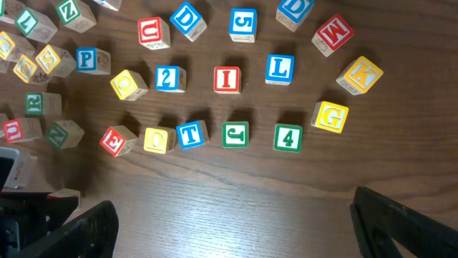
(1) If you pan a magnifier upward starting at the photo's bottom edge, which of the blue-bordered cube @ [244, 15] or the block @ [361, 74] does it pass over first?
Solution: The block
(2) The gripper is over the wooden cube @ [119, 139] and must go to the blue-bordered cube @ [244, 15]. Which way across the image should it move, left or right?
Solution: Right
(3) To make the wooden cube @ [119, 139]'s bounding box enclose the block @ [361, 74] as well, do you extend it on the right or left side?
Solution: Right
(4) Suppose the image is mirrored top-to-bottom; is the wooden cube @ [119, 139] then positioned lower in it than the blue-bordered cube @ [244, 15]?
Solution: No
(5) Sweeping your eyes left to right across the picture, which one do you see second, the blue-bordered cube @ [244, 15] or the block @ [361, 74]?
Solution: The block
